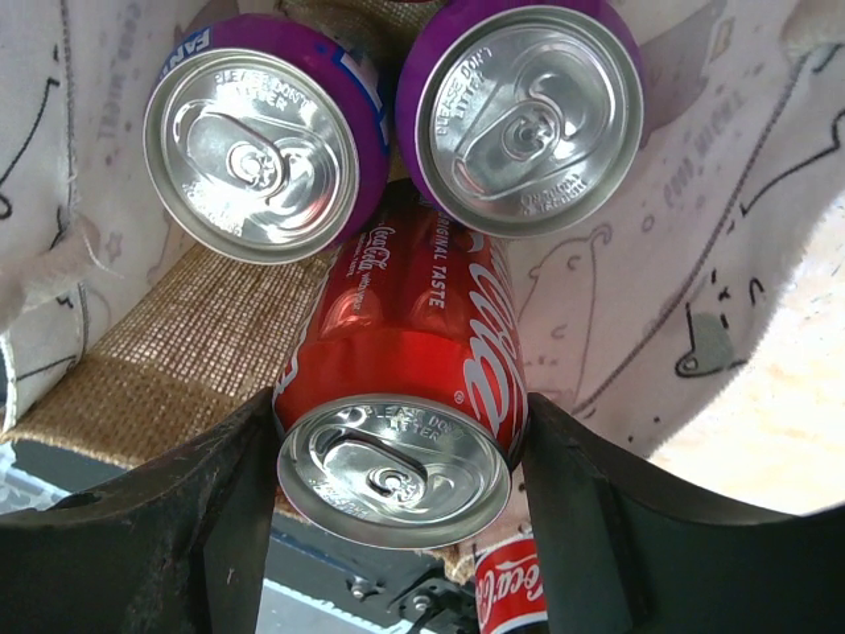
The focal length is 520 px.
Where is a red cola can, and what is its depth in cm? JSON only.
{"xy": [400, 399], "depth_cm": 10.4}
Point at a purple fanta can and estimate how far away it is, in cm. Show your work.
Position in the image: (266, 126)
Opposite edges: (150, 101), (386, 180)
Apparent size = sqrt((386 - 150)^2 + (180 - 101)^2) = 249 px
Actual size ≈ 5.8 cm
Depth = focal length * actual size / apparent size = 520 * 5.8 / 249 = 12.1 cm
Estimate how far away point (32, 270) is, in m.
0.107
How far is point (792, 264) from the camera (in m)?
0.101
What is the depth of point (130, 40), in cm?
11.5
